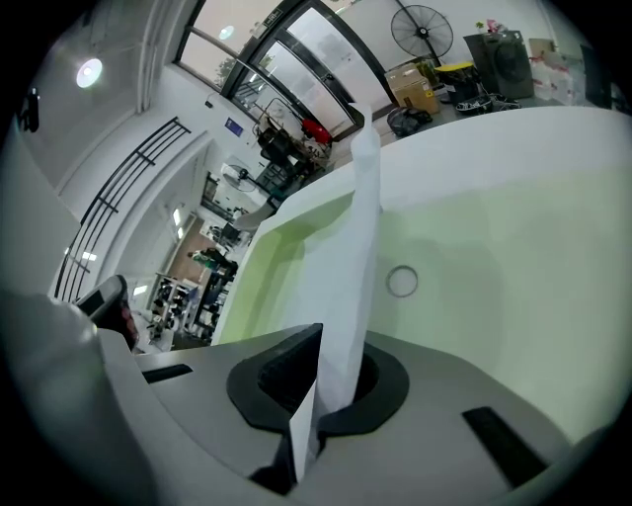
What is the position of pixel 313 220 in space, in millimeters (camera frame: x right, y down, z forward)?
(-13, -41, 195)

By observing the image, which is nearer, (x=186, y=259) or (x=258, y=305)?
(x=258, y=305)

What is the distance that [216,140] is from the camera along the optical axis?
105.78 inches

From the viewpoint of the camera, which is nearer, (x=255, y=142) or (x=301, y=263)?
(x=301, y=263)

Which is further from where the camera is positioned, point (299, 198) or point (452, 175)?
point (299, 198)

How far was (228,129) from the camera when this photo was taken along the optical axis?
2.442 metres

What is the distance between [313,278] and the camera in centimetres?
18.8

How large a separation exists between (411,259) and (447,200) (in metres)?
0.072

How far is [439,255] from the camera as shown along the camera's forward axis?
0.104 m

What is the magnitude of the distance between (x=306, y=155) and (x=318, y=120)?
3.365 feet

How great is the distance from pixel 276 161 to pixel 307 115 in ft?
4.644

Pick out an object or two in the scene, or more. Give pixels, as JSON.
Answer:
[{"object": "green mat", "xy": [494, 237]}, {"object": "paper", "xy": [356, 228]}]

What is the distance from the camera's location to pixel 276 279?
0.803 ft

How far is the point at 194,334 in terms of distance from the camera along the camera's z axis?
2.250 metres

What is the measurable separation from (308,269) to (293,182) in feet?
11.868

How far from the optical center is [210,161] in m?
3.263

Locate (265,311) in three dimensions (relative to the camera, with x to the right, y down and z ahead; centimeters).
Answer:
(-9.6, 9.9, 22.6)

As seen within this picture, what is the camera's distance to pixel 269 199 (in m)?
1.319
